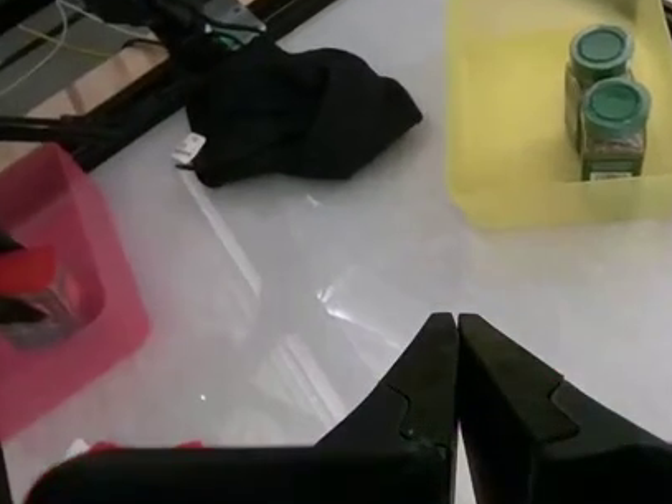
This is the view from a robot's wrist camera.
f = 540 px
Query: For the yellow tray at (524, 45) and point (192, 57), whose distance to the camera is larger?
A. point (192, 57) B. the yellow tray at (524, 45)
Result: A
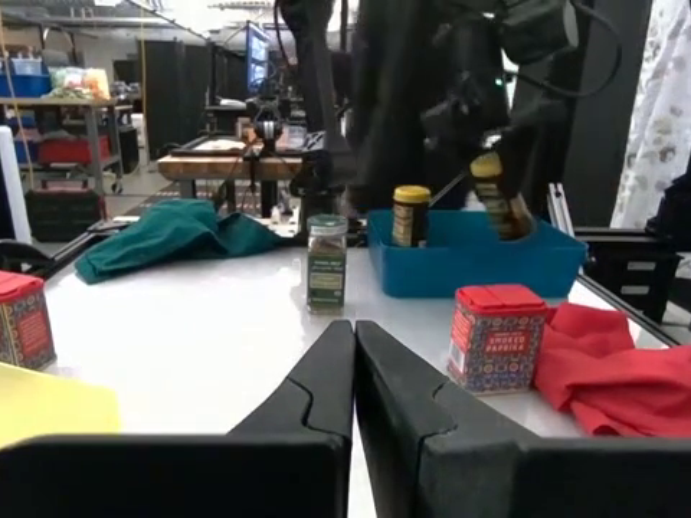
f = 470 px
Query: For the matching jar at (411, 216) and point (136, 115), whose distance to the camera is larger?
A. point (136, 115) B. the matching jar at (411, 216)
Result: A
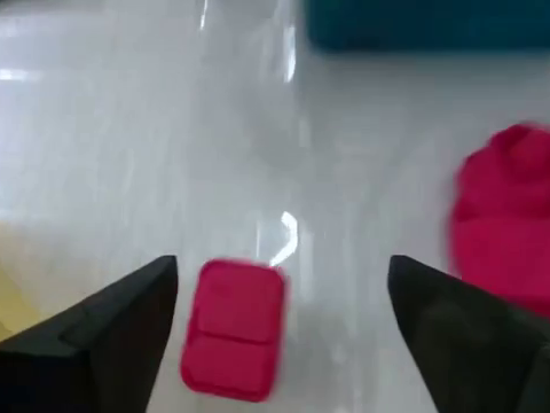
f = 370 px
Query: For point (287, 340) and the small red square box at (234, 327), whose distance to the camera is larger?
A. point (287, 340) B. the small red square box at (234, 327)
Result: A
